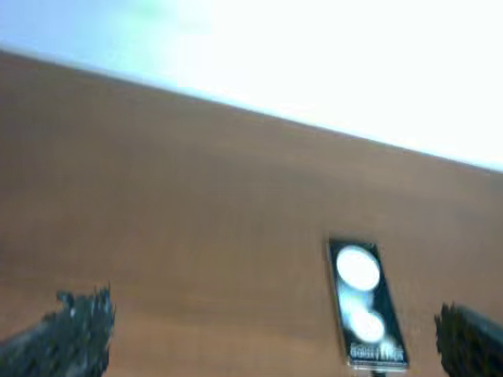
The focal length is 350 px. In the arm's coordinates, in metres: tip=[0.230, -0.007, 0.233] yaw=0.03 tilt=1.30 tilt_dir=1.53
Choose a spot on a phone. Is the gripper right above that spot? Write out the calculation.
Phone: pixel (366, 306)
Going straight down, the gripper lands: below the picture
Gap right in the picture ≈ 0.161 m
Gap up in the picture ≈ 0.163 m
Picture right, in the arm's axes = (cos(yaw), sin(yaw)) = (cos(0.03), sin(0.03)) = (1.000, 0.030)
Picture up, in the arm's axes = (-sin(yaw), cos(yaw)) = (-0.030, 1.000)
Move = gap right · picture right + gap up · picture up = 0.161 · (1.000, 0.030) + 0.163 · (-0.030, 1.000) = (0.156, 0.168) m
Goal = tip + move = (0.230, -0.007) + (0.156, 0.168) = (0.386, 0.161) m
Length of the move = √(0.156² + 0.168²) = 0.229 m
Lined up (within 0.02 m)? 0.229 ≥ 0.02, so no
